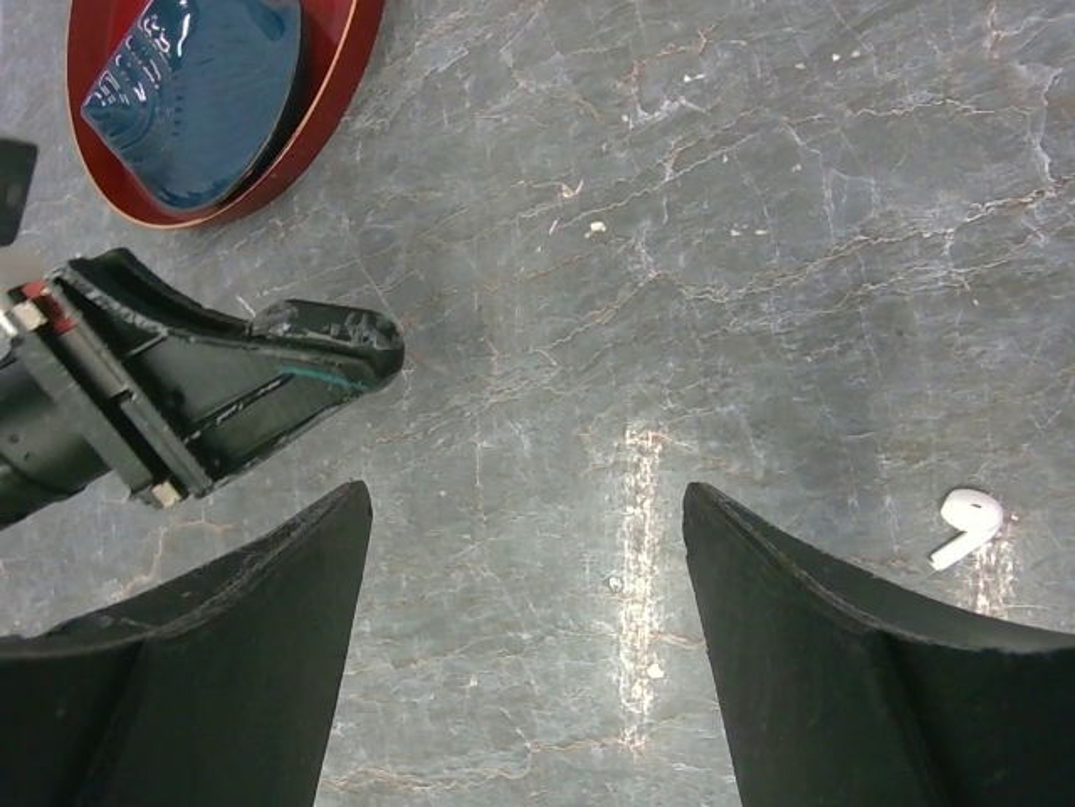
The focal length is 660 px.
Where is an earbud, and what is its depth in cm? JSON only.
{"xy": [971, 511], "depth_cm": 22.7}
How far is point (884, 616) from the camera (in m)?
0.074
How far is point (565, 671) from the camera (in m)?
0.309
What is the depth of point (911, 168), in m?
0.248
